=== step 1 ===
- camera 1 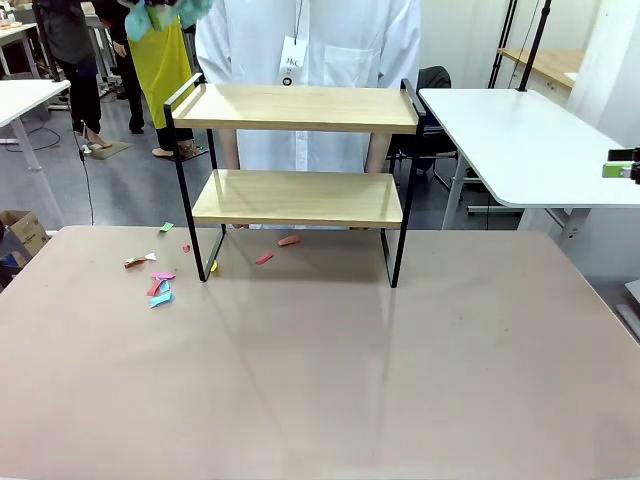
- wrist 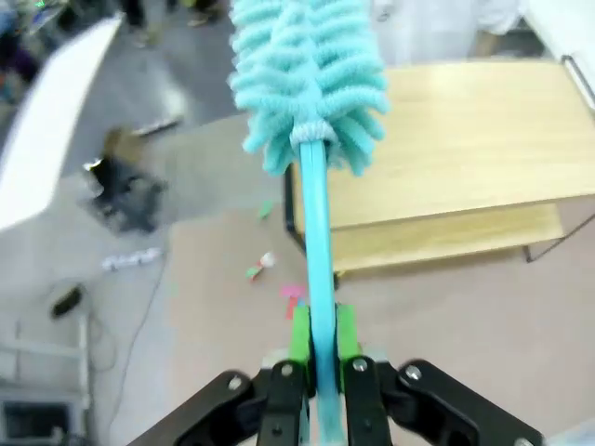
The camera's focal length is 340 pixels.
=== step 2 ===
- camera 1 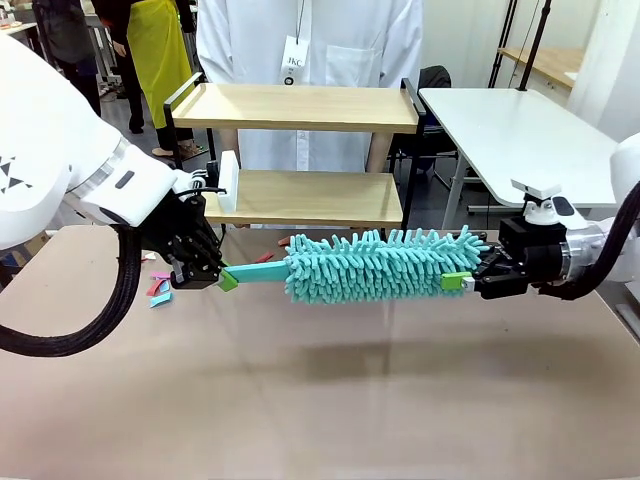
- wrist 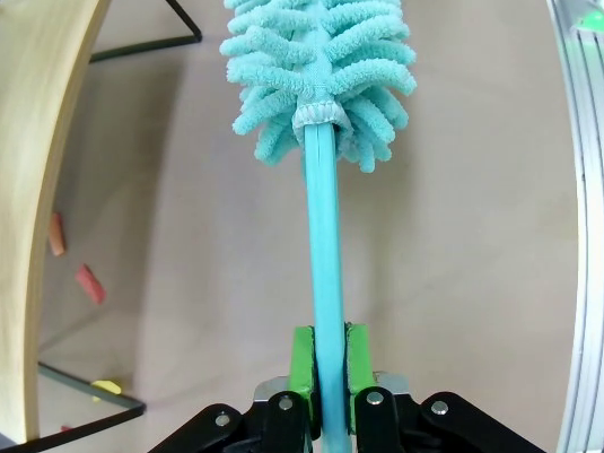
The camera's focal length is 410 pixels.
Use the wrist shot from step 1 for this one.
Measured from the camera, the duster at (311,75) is 0.118 m away.
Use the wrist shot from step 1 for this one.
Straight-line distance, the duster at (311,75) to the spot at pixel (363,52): 0.023 m.
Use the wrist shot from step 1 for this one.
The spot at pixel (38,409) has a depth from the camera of 1.289 m.
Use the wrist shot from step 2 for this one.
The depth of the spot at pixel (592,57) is 0.450 m.
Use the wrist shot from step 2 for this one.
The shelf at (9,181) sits 0.248 m from the camera.
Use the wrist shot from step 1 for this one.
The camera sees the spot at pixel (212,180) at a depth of 1.936 m.
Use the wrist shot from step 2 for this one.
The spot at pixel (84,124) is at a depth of 0.446 m.
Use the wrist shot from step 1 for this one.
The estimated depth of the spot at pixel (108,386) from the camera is 1.580 m.
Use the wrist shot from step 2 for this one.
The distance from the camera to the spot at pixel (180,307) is 0.374 m.
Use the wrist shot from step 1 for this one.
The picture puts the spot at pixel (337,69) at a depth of 0.116 m.
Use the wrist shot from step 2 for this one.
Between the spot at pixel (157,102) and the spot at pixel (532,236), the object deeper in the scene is the spot at pixel (157,102).
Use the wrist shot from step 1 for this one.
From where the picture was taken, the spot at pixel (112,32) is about 1.360 m away.
